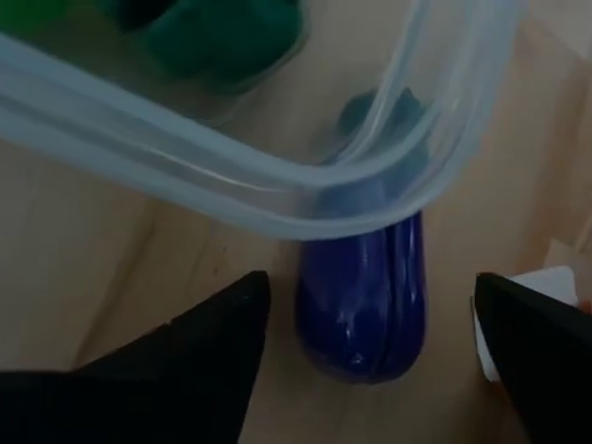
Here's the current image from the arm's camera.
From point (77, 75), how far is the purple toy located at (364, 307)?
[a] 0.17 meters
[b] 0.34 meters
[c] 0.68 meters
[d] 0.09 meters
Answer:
d
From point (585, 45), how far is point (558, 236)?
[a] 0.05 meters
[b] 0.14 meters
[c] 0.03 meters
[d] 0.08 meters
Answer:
d
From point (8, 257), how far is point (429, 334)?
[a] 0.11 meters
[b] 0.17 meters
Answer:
a
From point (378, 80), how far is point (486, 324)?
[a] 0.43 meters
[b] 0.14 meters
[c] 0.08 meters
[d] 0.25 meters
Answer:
c
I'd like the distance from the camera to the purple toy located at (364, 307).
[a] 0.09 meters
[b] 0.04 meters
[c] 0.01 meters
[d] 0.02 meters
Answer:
a
